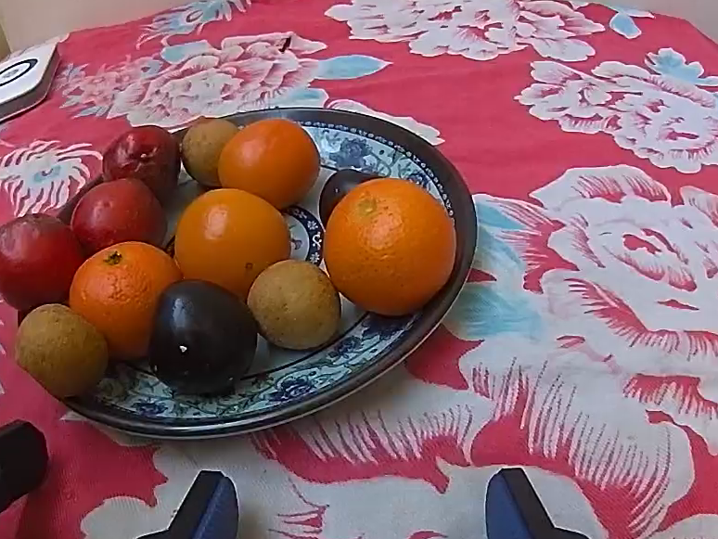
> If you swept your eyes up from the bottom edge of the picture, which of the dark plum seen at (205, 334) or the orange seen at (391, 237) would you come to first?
the dark plum
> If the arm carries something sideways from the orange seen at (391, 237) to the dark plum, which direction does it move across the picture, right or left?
left
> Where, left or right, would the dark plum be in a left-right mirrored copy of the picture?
right
